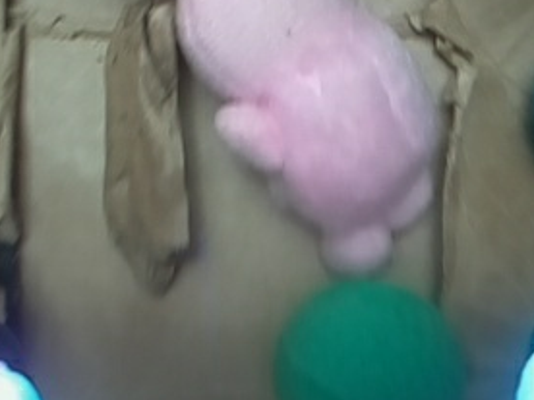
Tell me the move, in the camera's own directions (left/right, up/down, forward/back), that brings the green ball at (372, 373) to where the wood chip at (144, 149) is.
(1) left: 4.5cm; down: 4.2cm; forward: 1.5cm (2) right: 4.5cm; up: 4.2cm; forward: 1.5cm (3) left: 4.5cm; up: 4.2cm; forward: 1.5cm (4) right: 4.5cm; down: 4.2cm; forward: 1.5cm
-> (3) left: 4.5cm; up: 4.2cm; forward: 1.5cm
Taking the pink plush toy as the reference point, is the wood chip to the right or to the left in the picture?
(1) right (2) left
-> (2) left
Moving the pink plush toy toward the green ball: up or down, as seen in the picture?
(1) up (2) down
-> (2) down
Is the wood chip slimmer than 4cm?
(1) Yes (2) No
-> (1) Yes
